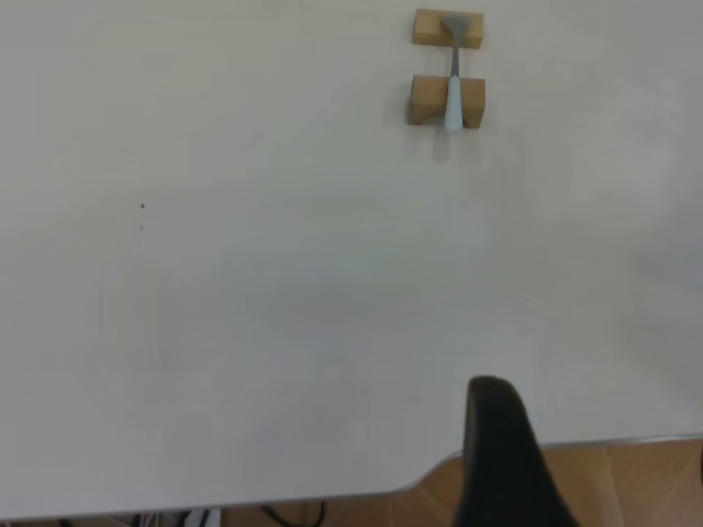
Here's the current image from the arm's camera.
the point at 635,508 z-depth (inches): 44.6
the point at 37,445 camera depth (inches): 18.2
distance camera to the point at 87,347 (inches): 19.3
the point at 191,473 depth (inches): 17.9
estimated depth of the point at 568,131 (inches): 22.7
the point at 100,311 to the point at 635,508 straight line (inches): 38.5
